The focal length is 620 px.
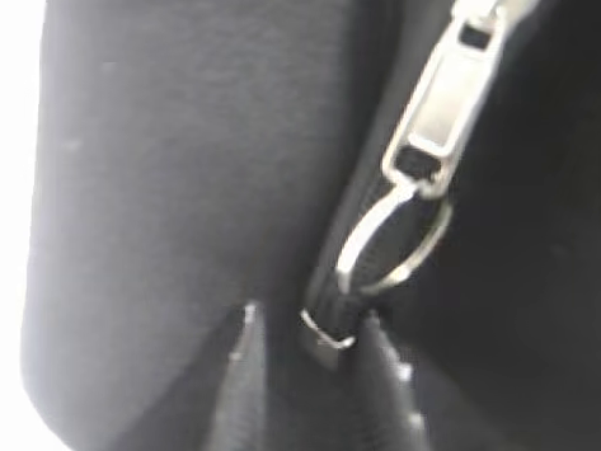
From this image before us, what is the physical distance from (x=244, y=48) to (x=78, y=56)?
0.036 meters

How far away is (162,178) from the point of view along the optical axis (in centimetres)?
13.3

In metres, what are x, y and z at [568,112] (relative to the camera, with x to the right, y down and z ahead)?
(0.051, -0.021, 0.118)

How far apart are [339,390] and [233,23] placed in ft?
0.252

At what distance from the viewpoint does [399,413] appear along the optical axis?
0.084 metres

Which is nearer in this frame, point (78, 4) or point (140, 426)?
point (140, 426)

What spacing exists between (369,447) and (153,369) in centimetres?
5.5

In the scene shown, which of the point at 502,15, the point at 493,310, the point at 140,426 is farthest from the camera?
the point at 493,310

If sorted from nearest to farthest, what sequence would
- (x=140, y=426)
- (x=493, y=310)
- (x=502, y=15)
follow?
1. (x=140, y=426)
2. (x=502, y=15)
3. (x=493, y=310)

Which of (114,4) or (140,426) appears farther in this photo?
(114,4)

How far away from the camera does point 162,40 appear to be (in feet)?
0.421

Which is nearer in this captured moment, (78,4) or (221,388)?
(221,388)

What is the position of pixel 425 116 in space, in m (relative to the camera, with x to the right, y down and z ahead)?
(0.022, -0.019, 0.110)

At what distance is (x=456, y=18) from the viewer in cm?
10.7

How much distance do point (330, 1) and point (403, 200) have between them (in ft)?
0.139

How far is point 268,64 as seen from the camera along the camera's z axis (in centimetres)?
12.6

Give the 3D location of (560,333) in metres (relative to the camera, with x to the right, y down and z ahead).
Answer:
(0.050, 0.021, 0.122)

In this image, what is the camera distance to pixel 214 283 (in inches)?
5.28

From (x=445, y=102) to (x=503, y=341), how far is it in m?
0.049

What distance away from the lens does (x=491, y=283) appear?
0.125m

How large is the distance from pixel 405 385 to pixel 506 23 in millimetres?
62

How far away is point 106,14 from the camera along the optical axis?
0.422ft

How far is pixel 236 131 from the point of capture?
0.423 feet
